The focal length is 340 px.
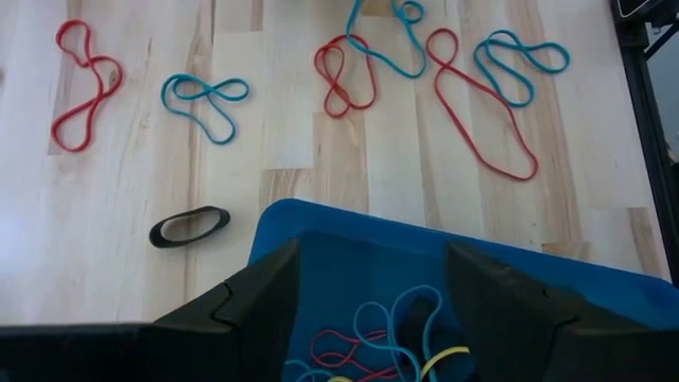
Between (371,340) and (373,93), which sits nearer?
(371,340)

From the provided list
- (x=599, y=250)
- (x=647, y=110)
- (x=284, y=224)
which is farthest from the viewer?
(x=647, y=110)

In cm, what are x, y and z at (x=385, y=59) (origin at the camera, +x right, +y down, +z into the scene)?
(3.7, -11.7, 29.8)

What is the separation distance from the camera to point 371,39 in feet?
0.994

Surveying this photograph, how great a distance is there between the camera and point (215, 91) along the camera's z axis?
11.40 inches

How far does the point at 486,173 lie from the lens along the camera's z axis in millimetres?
279

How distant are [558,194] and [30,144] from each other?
43.4 cm

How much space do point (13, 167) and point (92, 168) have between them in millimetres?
64

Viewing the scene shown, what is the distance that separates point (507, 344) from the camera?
0.072 m

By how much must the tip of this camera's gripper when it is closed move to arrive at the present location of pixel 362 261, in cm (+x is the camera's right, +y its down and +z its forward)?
(0.5, 3.2, 15.3)

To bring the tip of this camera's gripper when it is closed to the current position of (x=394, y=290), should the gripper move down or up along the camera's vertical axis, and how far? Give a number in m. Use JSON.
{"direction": "down", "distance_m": 0.053}

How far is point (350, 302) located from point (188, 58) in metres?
0.247

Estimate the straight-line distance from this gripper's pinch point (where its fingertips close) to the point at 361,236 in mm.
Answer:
150

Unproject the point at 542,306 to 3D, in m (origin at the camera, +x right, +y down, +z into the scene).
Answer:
(0.038, 0.021, 0.064)

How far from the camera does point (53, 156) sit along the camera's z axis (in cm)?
27.9

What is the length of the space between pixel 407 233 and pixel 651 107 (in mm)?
249

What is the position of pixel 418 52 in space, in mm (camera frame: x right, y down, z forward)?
(67, -124, 301)

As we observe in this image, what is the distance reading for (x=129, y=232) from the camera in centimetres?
26.7

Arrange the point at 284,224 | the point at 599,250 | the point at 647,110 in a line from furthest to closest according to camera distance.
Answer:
the point at 647,110, the point at 599,250, the point at 284,224

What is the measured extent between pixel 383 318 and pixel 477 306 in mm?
181

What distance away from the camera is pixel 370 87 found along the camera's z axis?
294 mm

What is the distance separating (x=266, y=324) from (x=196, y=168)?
0.235m

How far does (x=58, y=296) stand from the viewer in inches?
10.11

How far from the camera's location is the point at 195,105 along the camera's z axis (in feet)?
0.948

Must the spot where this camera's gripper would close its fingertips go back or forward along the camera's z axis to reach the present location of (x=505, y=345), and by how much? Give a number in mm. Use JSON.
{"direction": "back", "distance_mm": 36}

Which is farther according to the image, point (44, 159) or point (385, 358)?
point (44, 159)
